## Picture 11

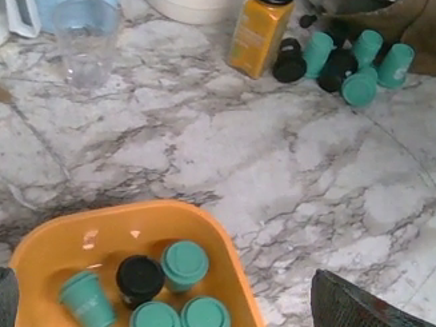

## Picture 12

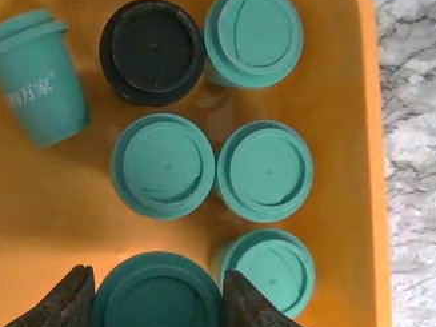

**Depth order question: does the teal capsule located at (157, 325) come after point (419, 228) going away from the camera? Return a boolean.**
False

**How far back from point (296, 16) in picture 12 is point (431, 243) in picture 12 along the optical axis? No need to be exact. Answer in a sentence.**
Relative to the camera, point (431, 243) in picture 12 is deeper than point (296, 16) in picture 12 by 62 mm.

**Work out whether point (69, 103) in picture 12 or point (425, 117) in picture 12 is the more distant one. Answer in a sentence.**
Of point (69, 103) in picture 12 and point (425, 117) in picture 12, the more remote from the camera is point (425, 117) in picture 12.

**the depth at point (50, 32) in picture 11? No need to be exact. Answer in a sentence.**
The camera depth at point (50, 32) in picture 11 is 568 mm.

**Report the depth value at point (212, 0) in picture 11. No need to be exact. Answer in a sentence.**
From where the picture was taken, point (212, 0) in picture 11 is about 605 mm away.

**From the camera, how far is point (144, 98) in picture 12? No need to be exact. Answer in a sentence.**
The distance between the lens and point (144, 98) in picture 12 is 179 mm.

